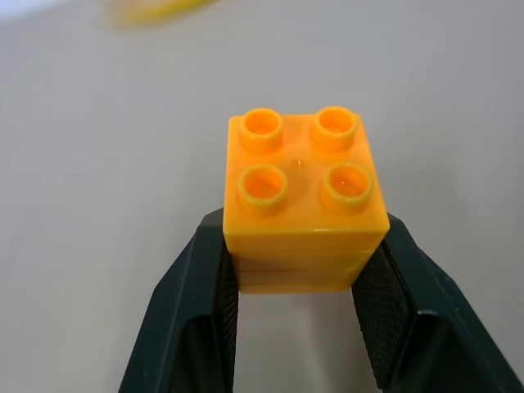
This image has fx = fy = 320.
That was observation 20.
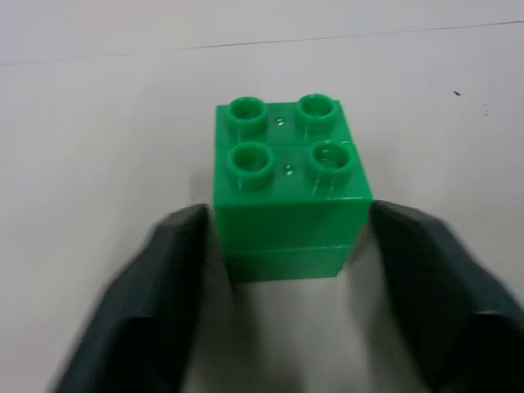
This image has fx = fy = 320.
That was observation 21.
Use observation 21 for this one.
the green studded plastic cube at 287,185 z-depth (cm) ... 7.5
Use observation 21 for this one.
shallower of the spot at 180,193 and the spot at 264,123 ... spot at 264,123
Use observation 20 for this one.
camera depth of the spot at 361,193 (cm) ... 6.6
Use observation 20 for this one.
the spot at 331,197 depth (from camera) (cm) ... 6.3
